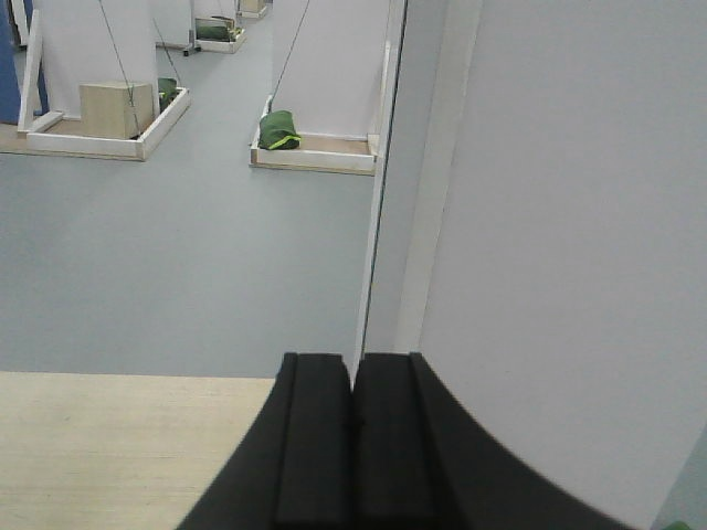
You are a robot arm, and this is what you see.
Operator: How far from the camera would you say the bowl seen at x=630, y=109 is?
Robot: Not in this picture.
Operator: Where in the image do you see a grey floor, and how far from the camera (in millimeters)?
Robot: x=189, y=253, 1922 millimeters
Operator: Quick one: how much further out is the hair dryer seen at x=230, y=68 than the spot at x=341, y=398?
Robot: No hair dryer in this image.
